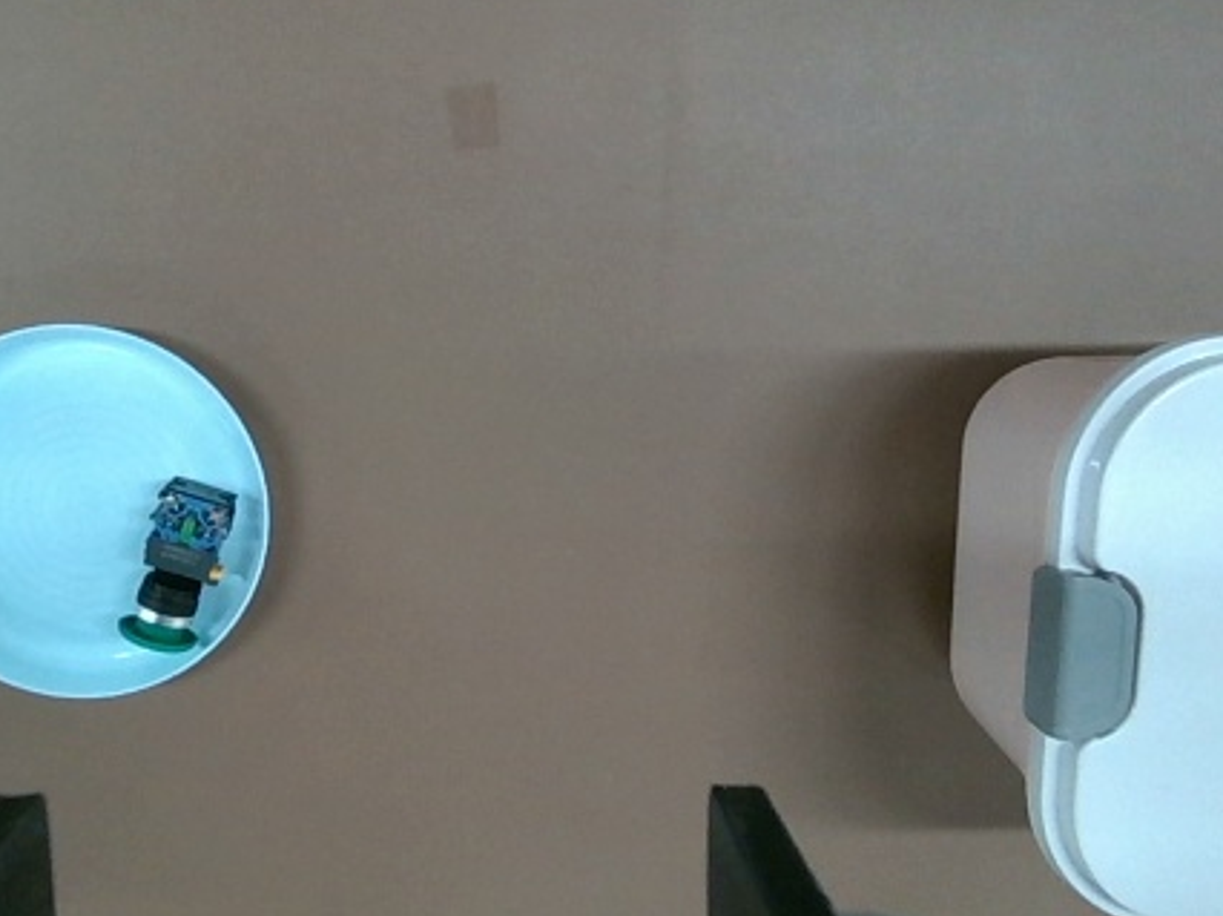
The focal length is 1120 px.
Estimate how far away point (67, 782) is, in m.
0.570
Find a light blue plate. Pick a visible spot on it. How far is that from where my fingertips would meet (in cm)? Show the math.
Where the fingertips would meet: at (387, 809), depth ≈ 16.4 cm
Light blue plate: at (35, 449), depth ≈ 54.4 cm
Forward = object depth - fingertip depth = 54.4 - 16.4 = 38.0 cm
Right of the fingertips ≈ -19.6 cm
Down from the fingertips ≈ -3.3 cm
Total distance = √(forward² + right² + down²) = √(38.0² + (-19.6)² + (-3.3)²) = 42.9 cm
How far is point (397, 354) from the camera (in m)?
0.544
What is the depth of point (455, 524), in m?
0.556
